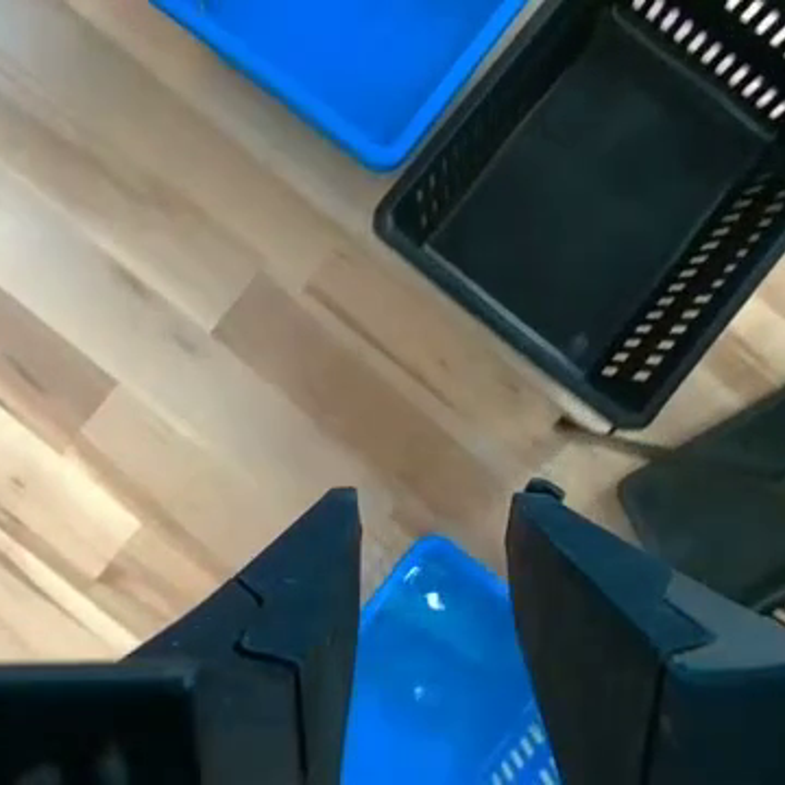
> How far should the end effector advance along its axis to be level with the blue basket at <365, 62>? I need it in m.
0.253 m
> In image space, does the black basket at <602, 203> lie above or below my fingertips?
Above
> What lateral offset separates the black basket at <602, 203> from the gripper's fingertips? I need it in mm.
Right by 87 mm
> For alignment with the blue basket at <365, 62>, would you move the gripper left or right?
Left
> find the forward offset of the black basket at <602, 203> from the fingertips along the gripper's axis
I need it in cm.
20.9 cm
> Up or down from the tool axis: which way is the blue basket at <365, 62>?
Up
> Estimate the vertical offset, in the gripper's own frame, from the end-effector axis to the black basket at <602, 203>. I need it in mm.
Up by 27 mm
